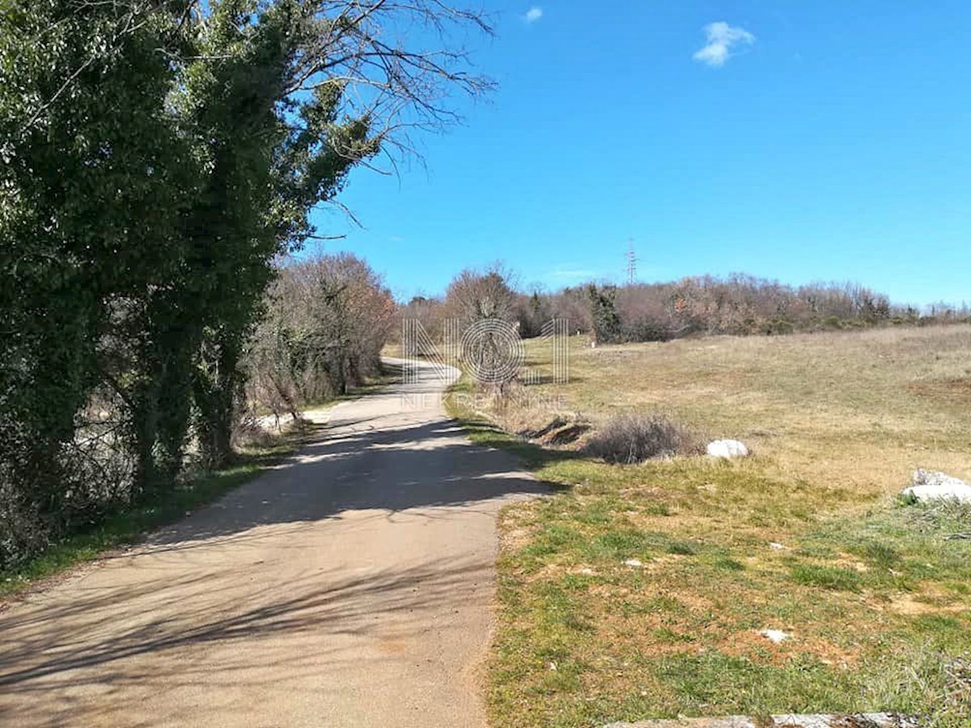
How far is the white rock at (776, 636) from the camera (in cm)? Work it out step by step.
Endpoints: (761, 633), (791, 635)
Physical span ~ 21.5 cm
Span in pixels = sqrt((791 - 761)**2 + (635 - 633)**2) = 30 px
Focal length ~ 610 px
Depth = focal length * physical span / span in pixels = 610 * 21.5 / 30 = 437.2 cm
